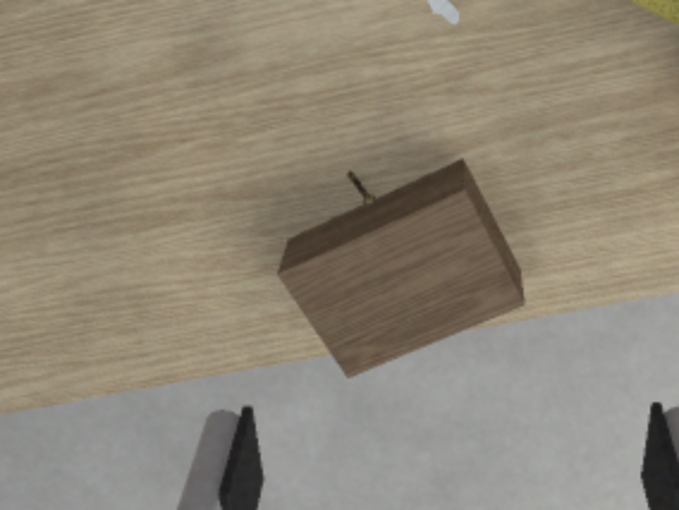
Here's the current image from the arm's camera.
* **the surface at [173, 463] depth from viewpoint:** 0.51 m
* **the block at pixel [402, 271] depth from viewpoint:** 0.40 m
* **the surface at [314, 216] depth from viewpoint:** 0.43 m
* **the surface at [187, 262] depth from viewpoint:** 0.45 m
* **the surface at [115, 360] depth from viewpoint:** 0.48 m
* **the surface at [539, 73] depth from viewpoint:** 0.39 m
* **estimated 3D distance, the surface at [187, 262] to the block at pixel [402, 271]:** 0.11 m
